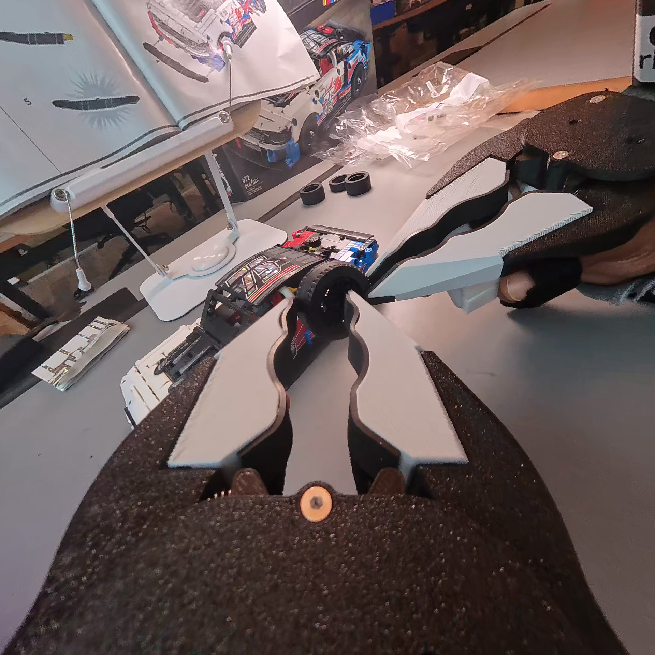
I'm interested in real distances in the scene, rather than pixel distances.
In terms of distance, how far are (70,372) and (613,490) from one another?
0.50 metres

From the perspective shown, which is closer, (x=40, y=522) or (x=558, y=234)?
(x=558, y=234)

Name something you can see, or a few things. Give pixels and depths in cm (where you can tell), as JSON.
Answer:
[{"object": "white book stand", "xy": [212, 255], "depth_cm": 43.8}, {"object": "crumpled clear bag", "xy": [407, 120]}, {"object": "brick-built race car", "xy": [248, 283], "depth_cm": 24.6}, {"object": "small black wheel", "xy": [328, 301], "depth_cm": 14.3}]

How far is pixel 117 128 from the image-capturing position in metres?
0.28

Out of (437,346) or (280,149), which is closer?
(437,346)

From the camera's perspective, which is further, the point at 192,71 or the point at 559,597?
the point at 192,71

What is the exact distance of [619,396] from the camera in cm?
17.3

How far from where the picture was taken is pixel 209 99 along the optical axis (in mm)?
314

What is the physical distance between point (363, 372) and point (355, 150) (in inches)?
24.47

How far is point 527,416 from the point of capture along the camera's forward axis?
0.18 m

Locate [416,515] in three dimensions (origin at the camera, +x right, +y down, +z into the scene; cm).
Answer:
(1.6, 3.4, 5.0)

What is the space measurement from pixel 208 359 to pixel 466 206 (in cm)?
14.9

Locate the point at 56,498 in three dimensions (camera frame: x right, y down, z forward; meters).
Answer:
(-0.232, 0.147, 0.235)

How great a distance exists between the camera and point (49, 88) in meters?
0.26

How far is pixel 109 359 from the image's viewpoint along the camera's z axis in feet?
1.14

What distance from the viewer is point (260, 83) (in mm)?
358

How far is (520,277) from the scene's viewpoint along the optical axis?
0.14m
